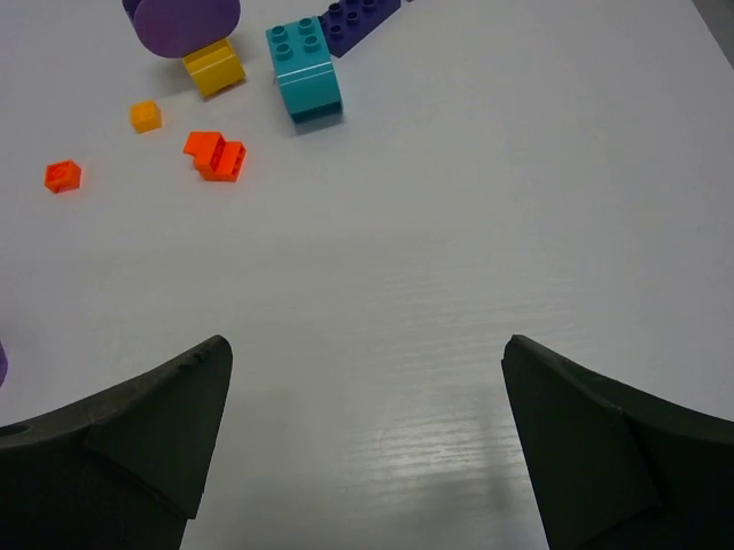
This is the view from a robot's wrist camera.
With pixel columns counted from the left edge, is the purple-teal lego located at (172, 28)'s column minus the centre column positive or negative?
negative
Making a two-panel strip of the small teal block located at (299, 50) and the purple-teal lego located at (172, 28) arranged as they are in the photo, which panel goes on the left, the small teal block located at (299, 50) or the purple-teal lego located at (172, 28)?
the purple-teal lego
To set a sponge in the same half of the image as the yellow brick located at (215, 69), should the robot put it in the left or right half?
left
